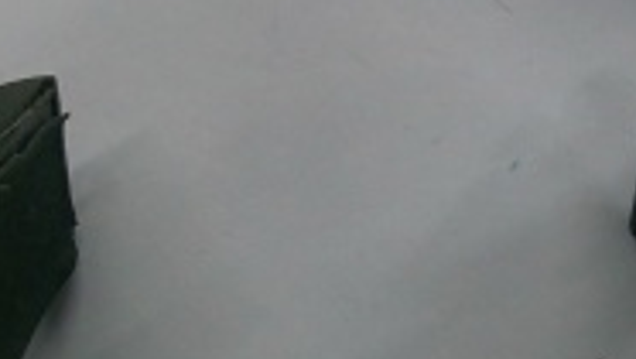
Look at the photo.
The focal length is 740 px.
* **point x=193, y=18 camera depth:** 119mm
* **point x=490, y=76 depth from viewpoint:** 116mm
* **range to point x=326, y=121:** 113mm
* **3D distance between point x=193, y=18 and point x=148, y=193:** 31mm
